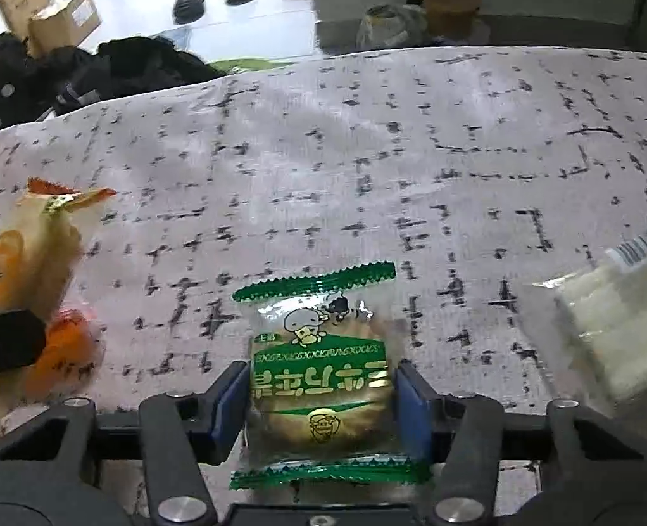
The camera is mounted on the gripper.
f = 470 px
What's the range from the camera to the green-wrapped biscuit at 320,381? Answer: About 12.9 centimetres from the camera.
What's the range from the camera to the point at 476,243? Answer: About 19.3 centimetres from the camera.
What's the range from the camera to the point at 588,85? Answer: About 24.1 centimetres from the camera.
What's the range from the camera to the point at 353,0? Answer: About 109.7 centimetres from the camera.
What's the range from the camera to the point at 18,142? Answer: About 31.2 centimetres from the camera.
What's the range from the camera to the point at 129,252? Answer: About 23.1 centimetres from the camera.
